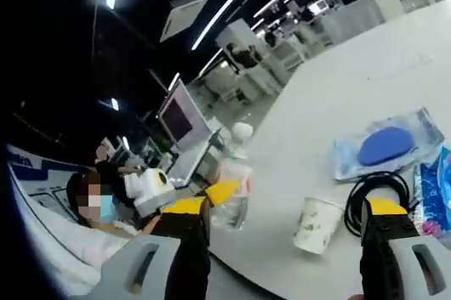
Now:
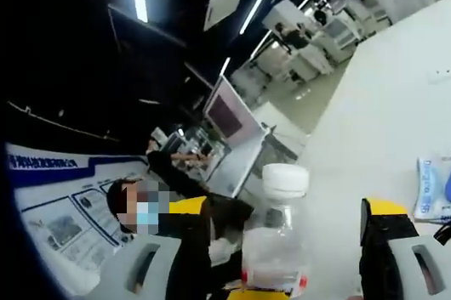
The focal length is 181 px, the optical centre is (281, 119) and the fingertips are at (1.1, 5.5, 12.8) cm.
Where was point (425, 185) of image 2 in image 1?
[341, 157]
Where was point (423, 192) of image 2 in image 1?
[340, 161]
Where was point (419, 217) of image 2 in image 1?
[338, 178]
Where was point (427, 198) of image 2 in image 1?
[344, 165]
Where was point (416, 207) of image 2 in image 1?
[334, 172]
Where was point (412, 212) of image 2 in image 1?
[333, 178]
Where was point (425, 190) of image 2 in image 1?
[341, 160]
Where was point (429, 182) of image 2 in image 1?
[344, 154]
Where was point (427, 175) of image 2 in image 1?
[342, 149]
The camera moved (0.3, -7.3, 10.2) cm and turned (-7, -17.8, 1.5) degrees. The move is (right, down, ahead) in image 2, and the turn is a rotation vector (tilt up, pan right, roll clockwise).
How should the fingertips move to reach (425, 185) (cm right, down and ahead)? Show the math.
Match in image 1: (341, 157)
Lens distortion: too large to triangulate
Depth ≈ 19.8 cm
Right of the camera ≈ 22.3 cm
Down from the camera ≈ 10.3 cm
From the fingertips = (right, down, depth) - fingertips = (22.3, 10.3, 19.8) - (1.1, 5.5, 12.8) = (21.2, 4.8, 7.0) cm
Between the fingers? no
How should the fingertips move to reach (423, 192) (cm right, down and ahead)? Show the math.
Match in image 1: (340, 161)
Lens distortion: too large to triangulate
Depth ≈ 19.4 cm
Right of the camera ≈ 21.5 cm
Down from the camera ≈ 11.1 cm
From the fingertips = (right, down, depth) - fingertips = (21.5, 11.1, 19.4) - (1.1, 5.5, 12.8) = (20.4, 5.6, 6.6) cm
Between the fingers? no
